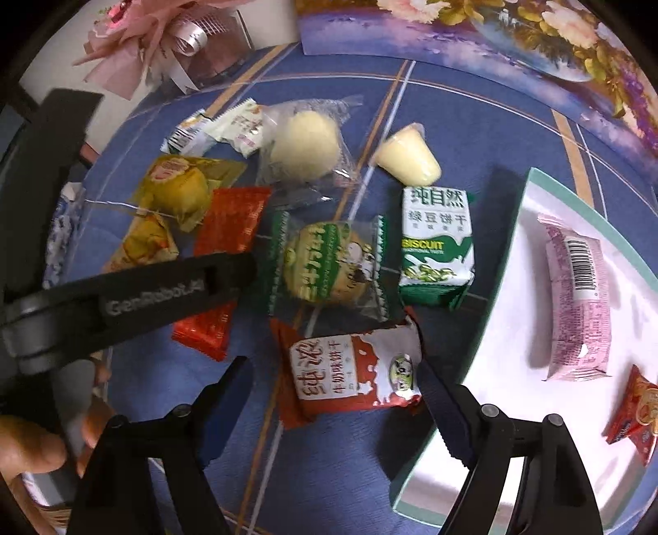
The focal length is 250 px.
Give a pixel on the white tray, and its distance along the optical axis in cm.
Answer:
(514,288), 12.9 cm

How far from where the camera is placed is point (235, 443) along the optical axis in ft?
0.454

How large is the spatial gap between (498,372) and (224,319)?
0.554ft

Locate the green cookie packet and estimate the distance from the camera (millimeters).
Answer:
(329, 264), 136 millimeters

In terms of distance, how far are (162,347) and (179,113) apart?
1.137 feet

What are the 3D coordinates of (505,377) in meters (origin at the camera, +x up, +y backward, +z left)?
(-0.052, -0.118, -0.102)

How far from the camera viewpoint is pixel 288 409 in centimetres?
11.9

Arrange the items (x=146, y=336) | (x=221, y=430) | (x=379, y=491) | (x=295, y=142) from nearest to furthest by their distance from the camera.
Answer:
(x=221, y=430), (x=379, y=491), (x=295, y=142), (x=146, y=336)

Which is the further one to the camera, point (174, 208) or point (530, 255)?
point (174, 208)

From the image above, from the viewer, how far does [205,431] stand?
0.061 meters

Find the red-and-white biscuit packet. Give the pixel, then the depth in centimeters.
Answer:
(354,371), 11.3 centimeters

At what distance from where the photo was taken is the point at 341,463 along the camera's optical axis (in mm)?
126

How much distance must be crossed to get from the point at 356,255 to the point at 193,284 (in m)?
0.084

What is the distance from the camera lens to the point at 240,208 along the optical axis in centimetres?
15.3

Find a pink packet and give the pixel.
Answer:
[576, 305]

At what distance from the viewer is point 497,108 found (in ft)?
0.560

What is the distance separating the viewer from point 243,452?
13.6 centimetres

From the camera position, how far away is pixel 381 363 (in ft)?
0.370

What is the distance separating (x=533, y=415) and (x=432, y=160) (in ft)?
0.583

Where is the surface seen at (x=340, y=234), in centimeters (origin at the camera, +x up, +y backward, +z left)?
(3.1, -13.9, -0.4)
